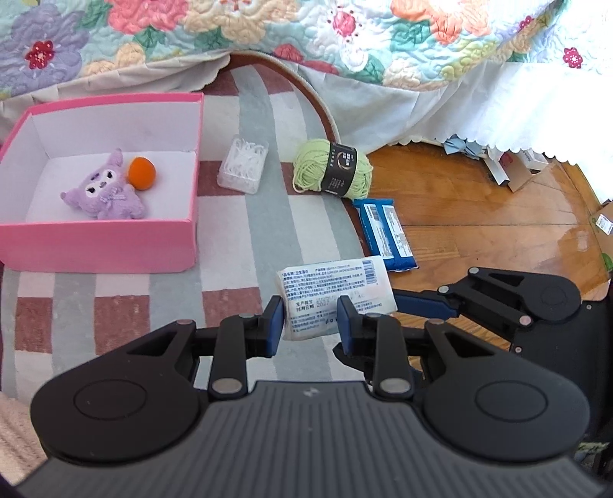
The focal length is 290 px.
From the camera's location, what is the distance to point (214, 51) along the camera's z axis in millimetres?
366

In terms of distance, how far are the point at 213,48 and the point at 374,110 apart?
289mm

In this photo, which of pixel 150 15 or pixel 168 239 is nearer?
pixel 168 239

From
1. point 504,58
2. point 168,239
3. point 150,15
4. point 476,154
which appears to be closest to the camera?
point 168,239

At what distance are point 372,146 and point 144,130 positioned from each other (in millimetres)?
398

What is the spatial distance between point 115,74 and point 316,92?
0.326 metres

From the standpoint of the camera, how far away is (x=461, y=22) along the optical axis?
0.969ft

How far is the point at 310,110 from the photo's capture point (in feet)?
1.460

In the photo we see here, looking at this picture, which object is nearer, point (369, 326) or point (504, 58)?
point (369, 326)

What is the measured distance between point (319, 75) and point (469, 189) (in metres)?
0.473

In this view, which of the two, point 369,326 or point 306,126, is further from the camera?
point 306,126

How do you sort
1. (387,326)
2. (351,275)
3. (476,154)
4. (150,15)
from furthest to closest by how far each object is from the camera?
(476,154) → (150,15) → (351,275) → (387,326)

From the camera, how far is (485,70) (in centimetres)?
45.6

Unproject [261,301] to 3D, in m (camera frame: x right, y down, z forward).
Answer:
(-0.056, 0.078, 0.331)

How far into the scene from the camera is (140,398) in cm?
4.9

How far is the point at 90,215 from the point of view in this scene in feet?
0.947

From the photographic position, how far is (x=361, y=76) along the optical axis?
15.27 inches

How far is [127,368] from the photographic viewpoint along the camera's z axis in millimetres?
58

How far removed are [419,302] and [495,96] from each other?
1.857 feet

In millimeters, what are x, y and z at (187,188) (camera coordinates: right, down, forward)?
(-169, -66, 371)

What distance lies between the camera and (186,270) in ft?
1.045

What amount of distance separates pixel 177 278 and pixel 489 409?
32.9cm

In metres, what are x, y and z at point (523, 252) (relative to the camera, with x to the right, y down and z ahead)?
(0.564, 0.044, 0.594)
